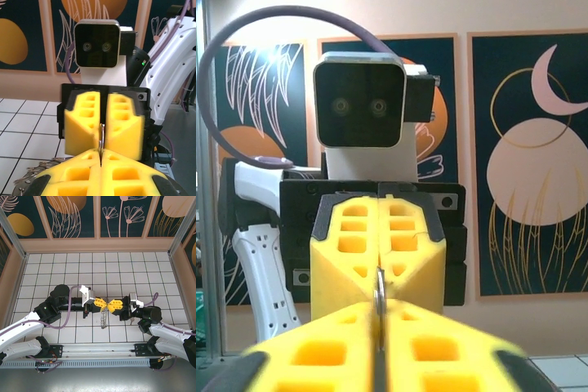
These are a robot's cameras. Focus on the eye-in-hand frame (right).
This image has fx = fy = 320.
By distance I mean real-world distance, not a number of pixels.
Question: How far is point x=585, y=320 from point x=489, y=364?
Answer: 880 millimetres

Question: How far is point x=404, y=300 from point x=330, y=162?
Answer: 104 millimetres

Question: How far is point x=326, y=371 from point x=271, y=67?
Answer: 797 millimetres

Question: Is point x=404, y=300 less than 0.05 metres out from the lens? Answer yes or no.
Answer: No

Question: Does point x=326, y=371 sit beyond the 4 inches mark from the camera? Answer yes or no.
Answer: No

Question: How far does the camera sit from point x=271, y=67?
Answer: 731 millimetres

